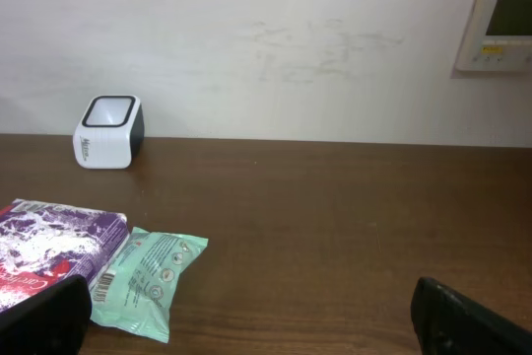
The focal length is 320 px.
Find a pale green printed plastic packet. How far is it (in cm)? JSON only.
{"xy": [135, 287], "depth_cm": 26.0}
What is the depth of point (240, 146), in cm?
59.9
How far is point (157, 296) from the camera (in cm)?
26.9
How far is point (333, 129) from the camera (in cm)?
60.8
